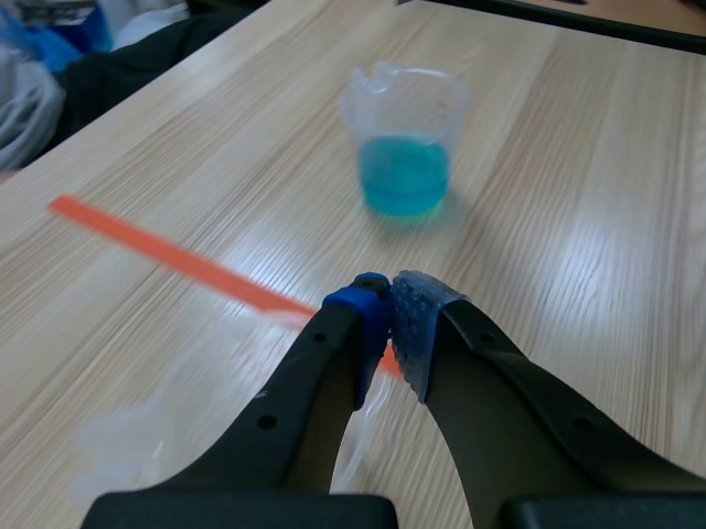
(1) whats closer to the camera point (556, 213) or point (675, 438)
Solution: point (675, 438)
(2) Say how far point (542, 424) is from point (675, 438). In metres, please. Roughly is fine.
Solution: around 0.26 metres
(3) From where the camera sits, does point (542, 424) lie nearer than point (325, 240)?
Solution: yes
(4) Seen from the camera, which is farther off, point (423, 313) or point (120, 417)?
Solution: point (120, 417)
